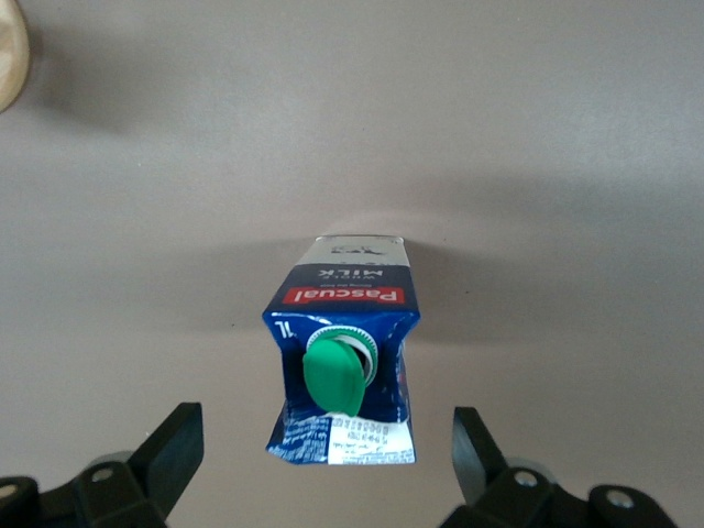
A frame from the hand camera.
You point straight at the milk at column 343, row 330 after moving 0.01 meters right and 0.03 meters up.
